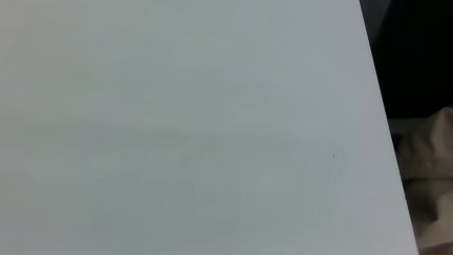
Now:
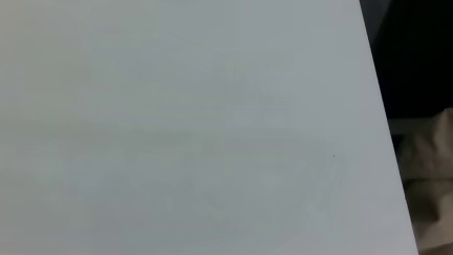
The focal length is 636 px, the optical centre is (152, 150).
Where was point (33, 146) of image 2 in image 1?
[33, 145]
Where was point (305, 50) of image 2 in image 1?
[305, 50]
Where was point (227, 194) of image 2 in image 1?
[226, 194]
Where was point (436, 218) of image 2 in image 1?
[435, 218]
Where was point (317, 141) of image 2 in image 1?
[316, 140]
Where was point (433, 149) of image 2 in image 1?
[432, 149]
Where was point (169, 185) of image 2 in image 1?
[169, 184]
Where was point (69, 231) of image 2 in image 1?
[70, 230]
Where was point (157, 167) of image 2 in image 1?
[157, 166]
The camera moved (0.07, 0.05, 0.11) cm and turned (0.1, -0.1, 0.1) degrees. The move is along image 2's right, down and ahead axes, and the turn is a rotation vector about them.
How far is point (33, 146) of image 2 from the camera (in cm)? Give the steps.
Match in image 1: (33, 145)
Lens distortion: small
With the camera's turn undone = (33, 145) rotated by (-0.1, 0.1, -0.1) degrees = (34, 146)
Disparity in x = 34 - 33 = 1 px, too small to triangulate
Depth ≈ 49.1 cm
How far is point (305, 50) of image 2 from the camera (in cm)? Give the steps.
Match in image 1: (305, 50)
Lens distortion: small
With the camera's turn undone = (305, 50) rotated by (-0.1, 0.1, -0.1) degrees = (306, 51)
Disparity in x = 306 - 305 = 1 px, too small to triangulate
Depth ≈ 57.3 cm
